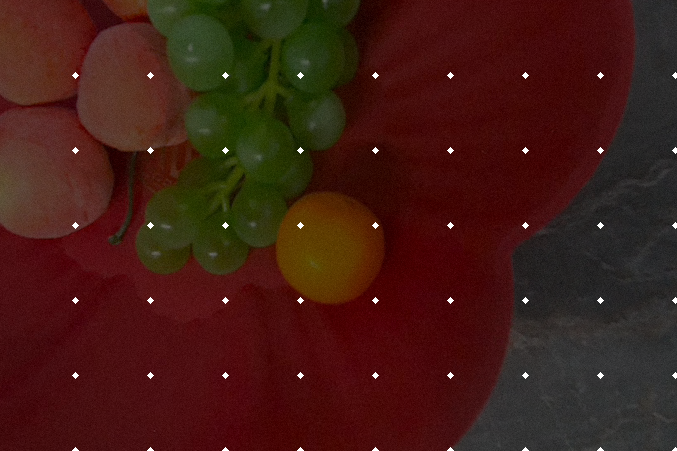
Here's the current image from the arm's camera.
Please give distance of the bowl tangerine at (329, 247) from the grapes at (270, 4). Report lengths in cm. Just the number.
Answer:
6.4
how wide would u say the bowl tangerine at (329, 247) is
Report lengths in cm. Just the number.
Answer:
3.2
